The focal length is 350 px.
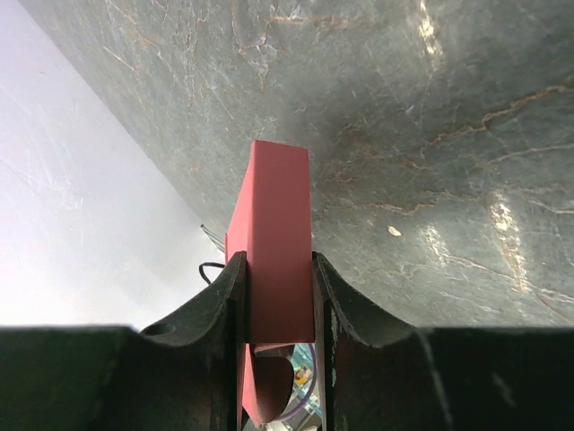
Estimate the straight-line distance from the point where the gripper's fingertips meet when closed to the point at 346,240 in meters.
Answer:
0.079

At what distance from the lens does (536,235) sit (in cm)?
10.3

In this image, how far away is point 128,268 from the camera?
770 millimetres

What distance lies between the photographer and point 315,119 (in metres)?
0.151

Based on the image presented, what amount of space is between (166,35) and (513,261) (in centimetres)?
21.4

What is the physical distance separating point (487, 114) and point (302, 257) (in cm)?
7.4

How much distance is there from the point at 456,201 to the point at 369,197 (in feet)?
0.149

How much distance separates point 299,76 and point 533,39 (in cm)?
8.3

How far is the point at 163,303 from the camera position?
2.682 feet

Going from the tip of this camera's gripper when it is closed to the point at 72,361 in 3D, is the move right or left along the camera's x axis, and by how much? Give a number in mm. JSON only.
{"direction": "left", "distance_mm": 17}

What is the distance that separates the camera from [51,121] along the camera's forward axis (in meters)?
0.662

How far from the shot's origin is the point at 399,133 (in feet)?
0.386

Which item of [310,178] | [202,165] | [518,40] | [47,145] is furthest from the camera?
[47,145]

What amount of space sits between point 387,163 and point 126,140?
2.330 ft

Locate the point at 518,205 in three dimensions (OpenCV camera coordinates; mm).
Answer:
(68, -3, 101)

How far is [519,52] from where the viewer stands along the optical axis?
0.074 metres

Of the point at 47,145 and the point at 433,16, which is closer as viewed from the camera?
the point at 433,16

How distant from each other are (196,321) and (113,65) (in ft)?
1.233

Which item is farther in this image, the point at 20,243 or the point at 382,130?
the point at 20,243

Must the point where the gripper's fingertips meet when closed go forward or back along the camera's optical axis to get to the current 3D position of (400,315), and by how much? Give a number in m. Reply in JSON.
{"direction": "forward", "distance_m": 0.086}

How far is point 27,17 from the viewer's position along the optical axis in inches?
24.39

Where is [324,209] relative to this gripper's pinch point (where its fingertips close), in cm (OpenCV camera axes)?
(2.5, -2.2, 6.0)

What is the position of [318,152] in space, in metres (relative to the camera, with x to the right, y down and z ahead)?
(0.016, -0.030, 0.167)

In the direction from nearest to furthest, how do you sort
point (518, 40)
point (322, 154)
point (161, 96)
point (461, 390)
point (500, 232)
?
1. point (461, 390)
2. point (518, 40)
3. point (500, 232)
4. point (322, 154)
5. point (161, 96)

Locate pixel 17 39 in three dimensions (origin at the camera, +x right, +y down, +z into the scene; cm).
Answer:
(-47.9, -31.4, 62.1)

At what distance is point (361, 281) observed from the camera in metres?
0.247

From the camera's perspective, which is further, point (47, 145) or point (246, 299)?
point (47, 145)
